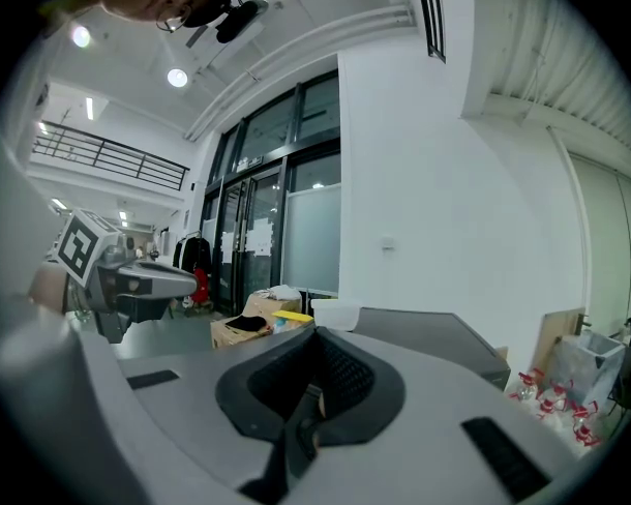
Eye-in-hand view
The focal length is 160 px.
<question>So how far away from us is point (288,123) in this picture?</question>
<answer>2.38 m.</answer>
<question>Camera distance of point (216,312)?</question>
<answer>2.67 m.</answer>
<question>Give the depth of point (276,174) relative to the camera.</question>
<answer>2.24 m.</answer>
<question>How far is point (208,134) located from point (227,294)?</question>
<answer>4.60 m.</answer>
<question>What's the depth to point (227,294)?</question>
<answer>2.59 m.</answer>
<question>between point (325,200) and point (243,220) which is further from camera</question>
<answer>Point (243,220).</answer>
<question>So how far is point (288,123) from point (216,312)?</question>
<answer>3.81 m.</answer>
